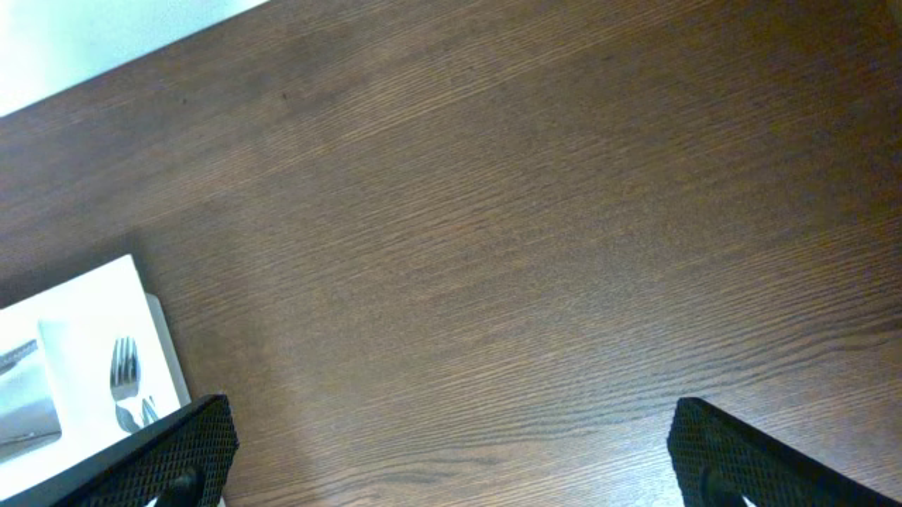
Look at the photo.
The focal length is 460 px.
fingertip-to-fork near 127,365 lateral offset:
Left by 25.6 cm
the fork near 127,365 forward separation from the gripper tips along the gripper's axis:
21.7 cm
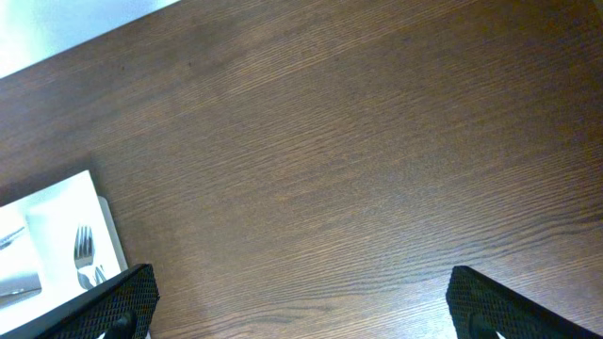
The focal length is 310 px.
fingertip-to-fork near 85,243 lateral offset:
Left by 25.6 cm
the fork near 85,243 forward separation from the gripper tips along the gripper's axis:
21.8 cm
